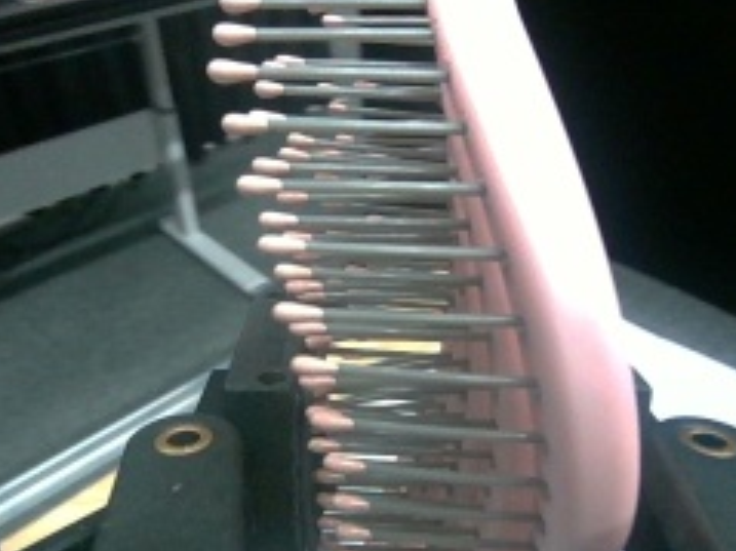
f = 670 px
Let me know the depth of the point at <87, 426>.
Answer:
1.35 m
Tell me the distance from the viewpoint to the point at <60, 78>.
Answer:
1.72 m
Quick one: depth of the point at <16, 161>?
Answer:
1.55 m
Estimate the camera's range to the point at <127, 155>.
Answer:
1.75 m
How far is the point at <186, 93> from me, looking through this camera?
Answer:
2.17 m
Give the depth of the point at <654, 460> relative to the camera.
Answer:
0.07 m
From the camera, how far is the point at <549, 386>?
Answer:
0.06 m
